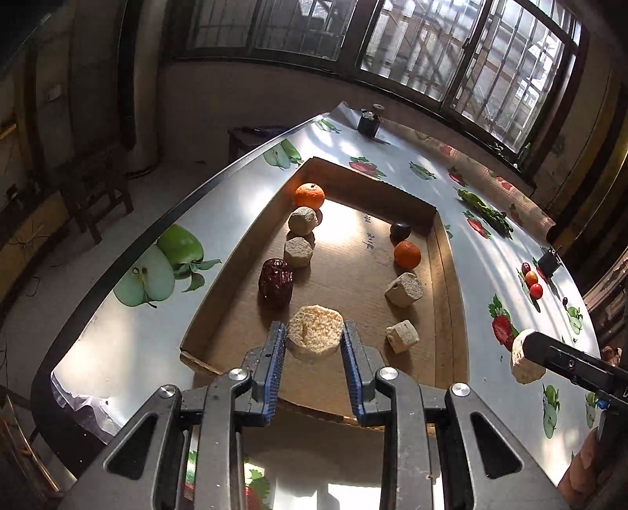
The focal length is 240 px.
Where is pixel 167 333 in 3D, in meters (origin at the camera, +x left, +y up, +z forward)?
(0.111, -0.052, 0.154)

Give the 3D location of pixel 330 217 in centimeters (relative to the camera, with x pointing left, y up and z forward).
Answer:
(-2.1, 5.7, 29.0)

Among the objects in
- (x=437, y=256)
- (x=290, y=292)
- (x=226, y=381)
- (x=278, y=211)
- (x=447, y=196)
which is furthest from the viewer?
(x=447, y=196)

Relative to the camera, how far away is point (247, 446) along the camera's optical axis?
4.78 inches

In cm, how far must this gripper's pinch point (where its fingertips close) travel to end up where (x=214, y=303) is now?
7.5

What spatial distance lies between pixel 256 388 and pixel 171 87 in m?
2.01

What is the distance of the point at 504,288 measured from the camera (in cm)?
30.9

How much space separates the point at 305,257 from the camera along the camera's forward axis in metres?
0.22

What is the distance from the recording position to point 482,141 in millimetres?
1045

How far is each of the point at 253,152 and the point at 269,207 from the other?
0.575 feet

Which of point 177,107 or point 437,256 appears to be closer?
point 437,256

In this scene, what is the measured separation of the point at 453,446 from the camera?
1.81 inches

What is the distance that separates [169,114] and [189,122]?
22.7 centimetres

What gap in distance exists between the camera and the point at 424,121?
1.04m

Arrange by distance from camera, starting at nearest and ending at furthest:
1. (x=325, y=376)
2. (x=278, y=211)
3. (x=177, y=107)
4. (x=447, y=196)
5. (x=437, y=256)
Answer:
(x=325, y=376) < (x=278, y=211) < (x=437, y=256) < (x=447, y=196) < (x=177, y=107)

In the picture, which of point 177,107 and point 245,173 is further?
point 177,107

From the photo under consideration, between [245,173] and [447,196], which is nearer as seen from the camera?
[245,173]

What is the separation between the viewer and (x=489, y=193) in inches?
23.87

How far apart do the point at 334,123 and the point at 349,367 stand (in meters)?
0.64

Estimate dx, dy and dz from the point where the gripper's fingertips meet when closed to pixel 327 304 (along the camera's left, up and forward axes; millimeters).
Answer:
(-12, 0, 79)

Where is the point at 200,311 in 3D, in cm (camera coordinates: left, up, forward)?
(7.2, -3.0, 14.1)

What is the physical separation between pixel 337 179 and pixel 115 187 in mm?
1512

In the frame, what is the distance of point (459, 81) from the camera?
875 millimetres

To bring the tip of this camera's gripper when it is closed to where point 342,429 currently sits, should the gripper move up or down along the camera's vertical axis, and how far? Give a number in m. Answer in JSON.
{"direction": "down", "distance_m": 0.085}

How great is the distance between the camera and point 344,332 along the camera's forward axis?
10.8 centimetres

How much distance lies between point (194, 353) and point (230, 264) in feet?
0.23

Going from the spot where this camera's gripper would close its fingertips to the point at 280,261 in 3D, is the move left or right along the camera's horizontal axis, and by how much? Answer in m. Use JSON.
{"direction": "left", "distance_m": 0.027}
